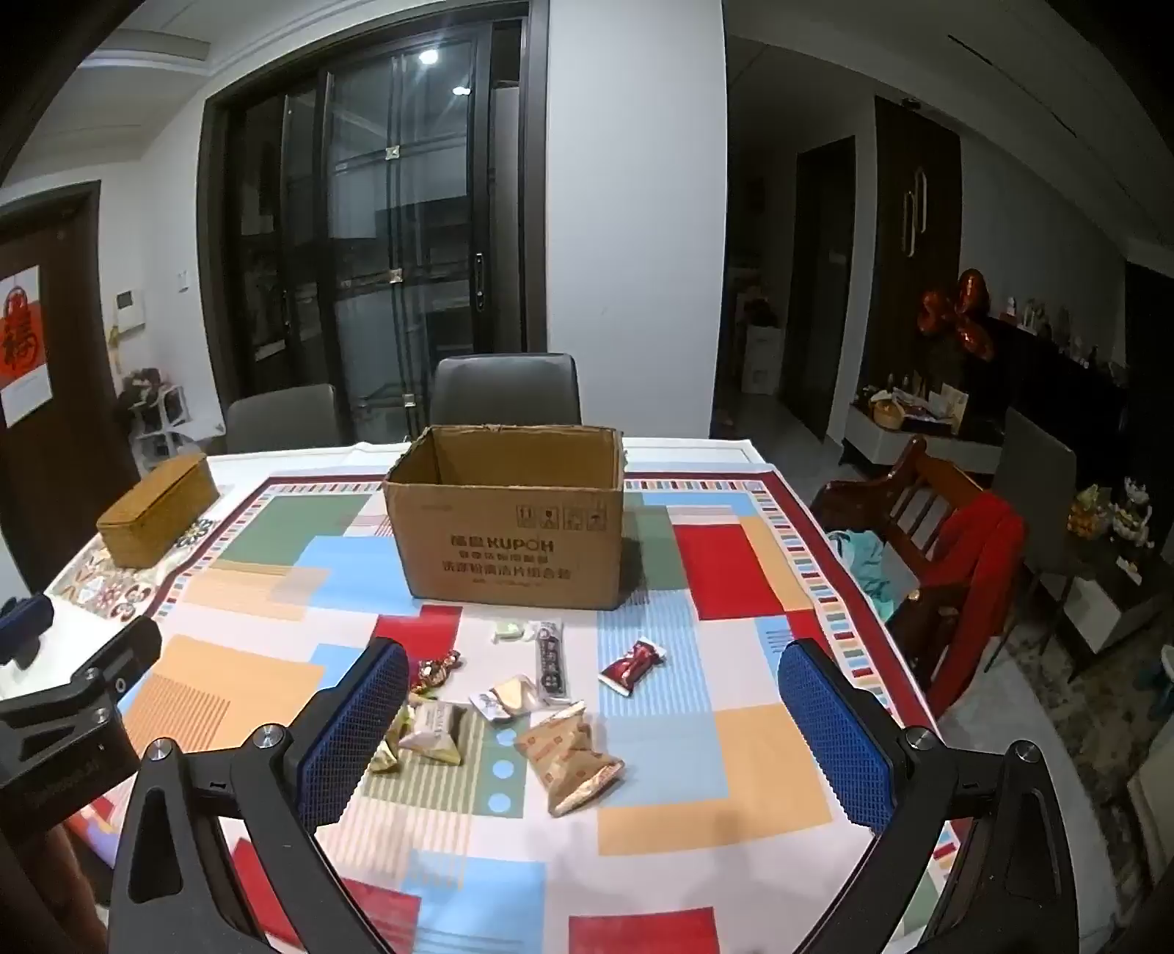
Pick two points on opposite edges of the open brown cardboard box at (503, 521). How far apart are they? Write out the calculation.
True size: about 21.1 cm
Edges: (503, 424), (503, 605)
Apparent size = 605 - 424 = 181 px
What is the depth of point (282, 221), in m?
1.290
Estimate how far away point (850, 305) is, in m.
2.279
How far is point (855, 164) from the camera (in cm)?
181.3
